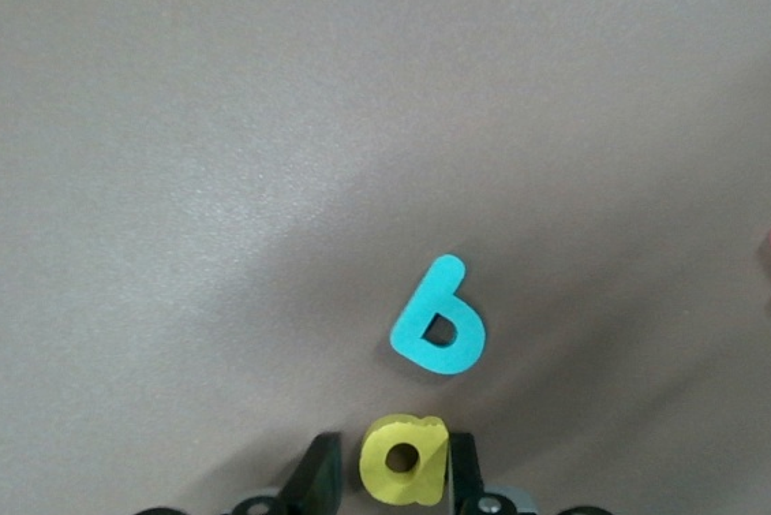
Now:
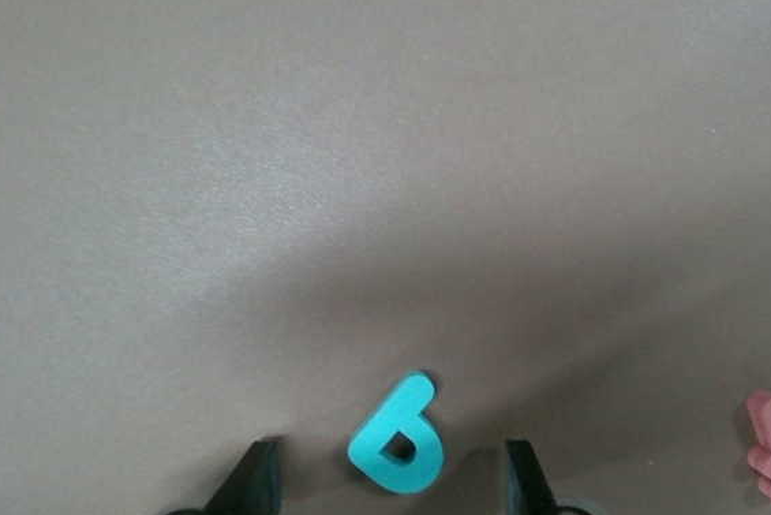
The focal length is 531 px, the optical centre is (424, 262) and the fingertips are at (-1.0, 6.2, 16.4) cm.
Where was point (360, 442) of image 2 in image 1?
[400, 327]
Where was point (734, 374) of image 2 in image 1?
[753, 215]
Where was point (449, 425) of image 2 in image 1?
[485, 303]
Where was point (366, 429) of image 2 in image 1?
[404, 314]
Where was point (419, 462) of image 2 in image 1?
[462, 340]
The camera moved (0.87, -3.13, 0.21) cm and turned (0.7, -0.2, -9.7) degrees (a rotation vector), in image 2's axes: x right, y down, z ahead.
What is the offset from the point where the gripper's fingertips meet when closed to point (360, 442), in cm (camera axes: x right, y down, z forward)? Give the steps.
Same point in image 1: (400, 327)
Lens distortion: small
Corrected for the turn = (400, 327) rotated by (-0.7, 0.2, 9.7) degrees = (391, 329)
Parallax in y = 329 - 442 = -113 px
Pixels from centre = 329 - 262 = 67 px
Depth = (focal length * move down - pixels from centre * move ahead) / parallax = (531 * (-3.13) - 67 * 0.21) / (-113) = (-1662.03 - 14.07) / (-113) = -1676.1 / (-113) = 14.8 cm
Right of the camera = (x - centre x) * depth / focal length = (360 - 424) * 14.8 / 531 = -1.8 cm
Down from the camera = (y - centre y) * depth / focal length = (442 - 262) * 14.8 / 531 = 5.0 cm
From the fingertips = (right, down, depth) - fingertips = (-1.8, 5.0, 14.8) - (-1.0, 6.2, 16.4) = (-0.8, -1.2, -1.6) cm
If I closed now, would that point be between the fingertips? maybe
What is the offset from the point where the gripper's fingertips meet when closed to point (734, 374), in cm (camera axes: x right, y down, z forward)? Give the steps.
Same point in image 1: (753, 215)
Lens distortion: small
Corrected for the turn = (753, 215) rotated by (-0.7, 0.2, 9.7) degrees = (758, 278)
Parallax in y = 278 - 374 = -96 px
Pixels from centre = 278 - 262 = 16 px
Depth = (focal length * move down - pixels from centre * move ahead) / parallax = (531 * (-3.13) - 16 * 0.21) / (-96) = (-1662.03 - 3.36) / (-96) = -1665.39 / (-96) = 17.3 cm
Right of the camera = (x - centre x) * depth / focal length = (734 - 424) * 17.3 / 531 = 10.1 cm
Down from the camera = (y - centre y) * depth / focal length = (374 - 262) * 17.3 / 531 = 3.6 cm
From the fingertips = (right, down, depth) - fingertips = (10.1, 3.6, 17.3) - (-1.0, 6.2, 16.4) = (11.1, -2.6, 0.9) cm
If I closed now, would that point be between the fingertips? no
